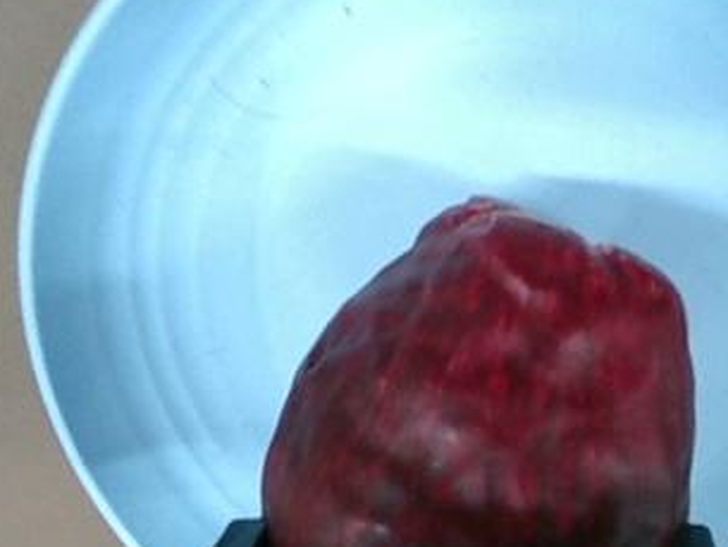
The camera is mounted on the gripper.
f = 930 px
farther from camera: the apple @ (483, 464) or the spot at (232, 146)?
spot at (232, 146)

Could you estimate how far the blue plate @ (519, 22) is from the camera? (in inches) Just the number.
6.9

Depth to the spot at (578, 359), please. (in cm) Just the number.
12.5

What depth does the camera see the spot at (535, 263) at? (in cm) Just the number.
13.0

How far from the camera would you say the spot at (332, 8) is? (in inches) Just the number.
7.2

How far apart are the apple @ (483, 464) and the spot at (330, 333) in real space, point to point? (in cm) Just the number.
3.4

